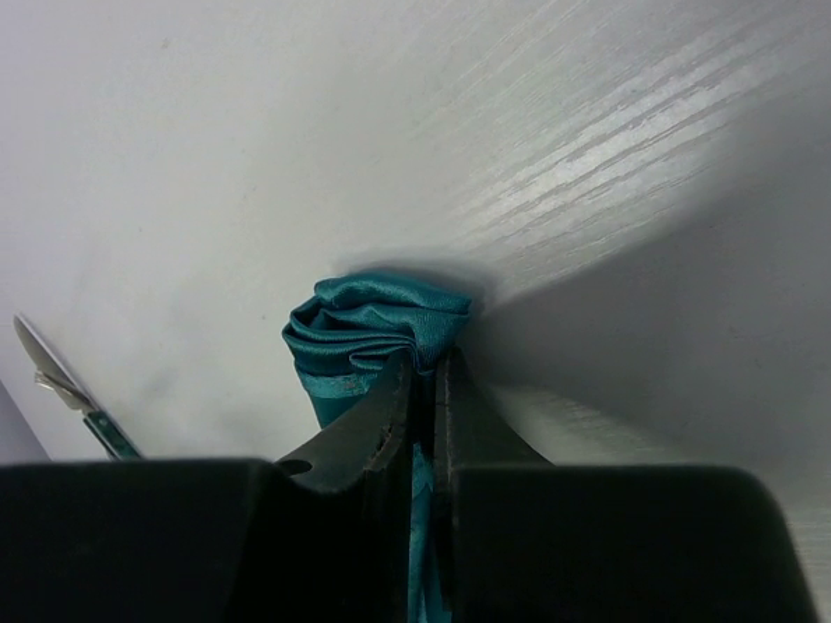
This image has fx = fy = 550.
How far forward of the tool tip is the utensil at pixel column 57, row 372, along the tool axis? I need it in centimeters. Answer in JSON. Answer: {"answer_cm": 14.4}
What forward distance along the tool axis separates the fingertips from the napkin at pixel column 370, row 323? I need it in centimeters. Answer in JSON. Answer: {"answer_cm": 1.0}
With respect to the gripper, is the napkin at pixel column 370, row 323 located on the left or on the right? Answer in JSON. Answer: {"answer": "left"}
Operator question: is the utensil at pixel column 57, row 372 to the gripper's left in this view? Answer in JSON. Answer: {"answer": true}
